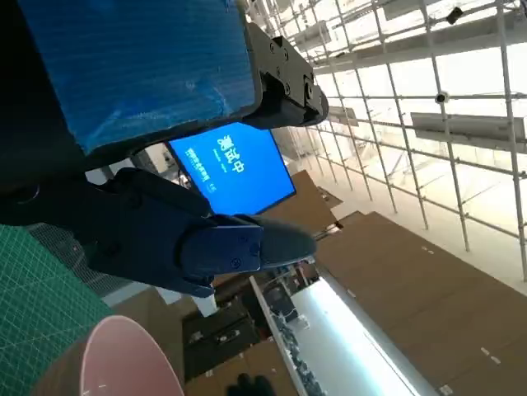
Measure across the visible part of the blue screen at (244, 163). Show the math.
True size: about 35.5 cm
Edges: (196, 185), (278, 149)
Size in the image = sqrt((278 - 196)^2 + (185 - 149)^2) = 90 px
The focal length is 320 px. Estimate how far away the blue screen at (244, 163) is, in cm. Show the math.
Distance from the camera = focal length * true size / size in the image = 320 * 35.5 / 90 = 126.2 cm
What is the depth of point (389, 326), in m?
2.182
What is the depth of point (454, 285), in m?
2.255
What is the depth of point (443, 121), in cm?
283.4
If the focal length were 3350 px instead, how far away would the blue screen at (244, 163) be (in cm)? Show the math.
Distance from the camera = focal length * true size / size in the image = 3350 * 35.5 / 90 = 1321.4 cm
